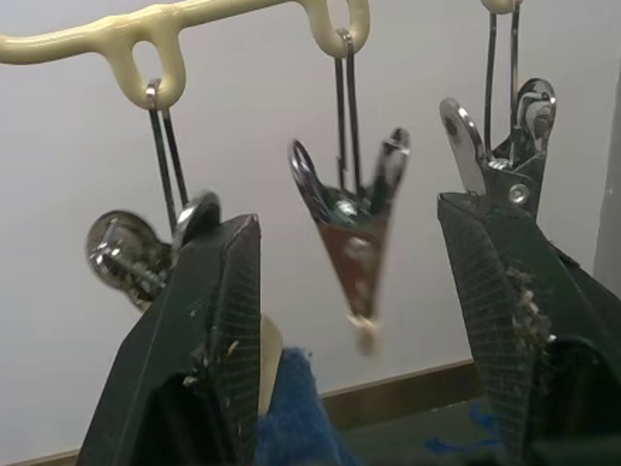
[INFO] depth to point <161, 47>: 6.2 in
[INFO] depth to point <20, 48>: 5.7 in
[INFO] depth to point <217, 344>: 2.8 in
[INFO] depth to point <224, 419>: 2.8 in
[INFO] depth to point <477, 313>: 3.4 in
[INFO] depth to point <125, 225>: 5.6 in
